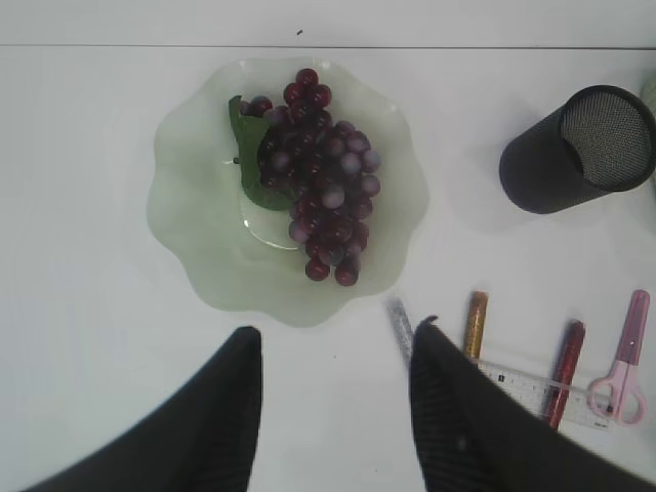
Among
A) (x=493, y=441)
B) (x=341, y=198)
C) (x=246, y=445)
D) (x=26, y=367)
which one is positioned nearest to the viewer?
(x=493, y=441)

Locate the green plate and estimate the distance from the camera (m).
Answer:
[183, 224], 0.398 m

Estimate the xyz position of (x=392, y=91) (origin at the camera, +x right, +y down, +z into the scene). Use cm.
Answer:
(6.0, -12.9, 47.4)

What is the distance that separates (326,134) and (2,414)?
0.335 m

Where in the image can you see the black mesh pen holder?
(574, 153)

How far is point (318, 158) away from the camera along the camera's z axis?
39.2 centimetres

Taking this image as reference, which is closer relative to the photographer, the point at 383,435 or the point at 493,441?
the point at 493,441

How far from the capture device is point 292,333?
42.9cm

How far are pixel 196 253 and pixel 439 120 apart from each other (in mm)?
253

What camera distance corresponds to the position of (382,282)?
0.392m

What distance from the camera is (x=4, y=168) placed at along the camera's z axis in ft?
1.406

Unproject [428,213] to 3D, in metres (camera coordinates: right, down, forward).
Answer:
(0.092, -0.014, 0.459)

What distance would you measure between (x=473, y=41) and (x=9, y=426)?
52.2cm

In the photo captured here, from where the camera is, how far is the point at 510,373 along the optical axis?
0.439 meters

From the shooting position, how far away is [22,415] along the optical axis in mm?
399

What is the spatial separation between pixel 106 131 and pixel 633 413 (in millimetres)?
526

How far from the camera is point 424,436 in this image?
107 mm

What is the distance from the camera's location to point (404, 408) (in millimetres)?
428

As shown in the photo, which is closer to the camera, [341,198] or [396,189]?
[341,198]
